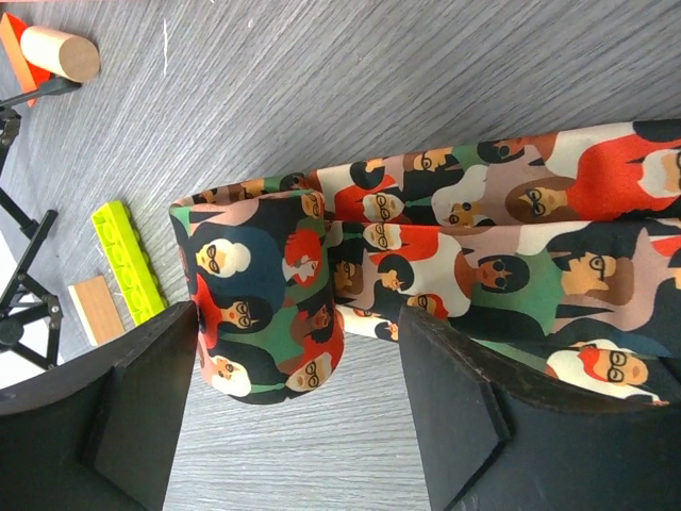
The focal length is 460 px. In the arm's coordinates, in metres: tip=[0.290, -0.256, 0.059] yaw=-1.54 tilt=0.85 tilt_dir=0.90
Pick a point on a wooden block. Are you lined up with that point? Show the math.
Wooden block: pixel (89, 293)
Going straight down, the gripper lands at: (294, 313)
Error right in the picture ≈ -0.247 m
Error up in the picture ≈ -0.083 m, after correcting for the viewing angle (in raw pixels, the point is above the landing spot)
Picture right, in the arm's axes = (cos(yaw), sin(yaw)) = (cos(-1.54), sin(-1.54)) = (0.031, -1.000)
Picture up, in the arm's axes = (-sin(yaw), cos(yaw)) = (1.000, 0.031)
Move = error right × picture right + error up × picture up = -0.247 × (0.031, -1.000) + (-0.083) × (1.000, 0.031) = (-0.091, 0.244) m
Goal = tip + move = (0.290, -0.256) + (-0.091, 0.244) = (0.199, -0.012) m
Length of the move = √((-0.091)² + 0.244²) = 0.260 m
Lined up (within 0.02 m)? 0.260 ≥ 0.02, so no
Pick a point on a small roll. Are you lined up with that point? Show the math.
Small roll: pixel (61, 52)
Going straight down, the gripper lands at: (294, 313)
Error right in the picture ≈ -0.188 m
Error up in the picture ≈ 0.085 m
Picture right, in the arm's axes = (cos(yaw), sin(yaw)) = (cos(-1.54), sin(-1.54)) = (0.031, -1.000)
Picture up, in the arm's axes = (-sin(yaw), cos(yaw)) = (1.000, 0.031)
Move = error right × picture right + error up × picture up = -0.188 × (0.031, -1.000) + 0.085 × (1.000, 0.031) = (0.079, 0.191) m
Goal = tip + move = (0.290, -0.256) + (0.079, 0.191) = (0.369, -0.065) m
Length of the move = √(0.079² + 0.191²) = 0.207 m
Lined up (within 0.02 m)? 0.207 ≥ 0.02, so no
